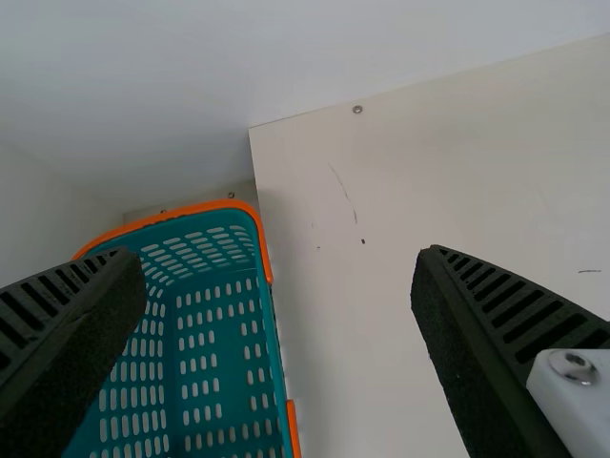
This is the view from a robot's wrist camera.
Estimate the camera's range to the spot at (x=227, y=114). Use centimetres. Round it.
The spot at (x=227, y=114) sits about 55 cm away.

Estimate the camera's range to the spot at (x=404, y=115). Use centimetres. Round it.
The spot at (x=404, y=115) sits about 54 cm away.

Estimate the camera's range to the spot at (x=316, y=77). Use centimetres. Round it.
The spot at (x=316, y=77) sits about 51 cm away.

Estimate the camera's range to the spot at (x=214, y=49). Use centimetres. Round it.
The spot at (x=214, y=49) sits about 45 cm away.

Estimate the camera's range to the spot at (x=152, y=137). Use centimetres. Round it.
The spot at (x=152, y=137) sits about 56 cm away.

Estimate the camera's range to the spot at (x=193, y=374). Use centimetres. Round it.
The spot at (x=193, y=374) sits about 58 cm away.

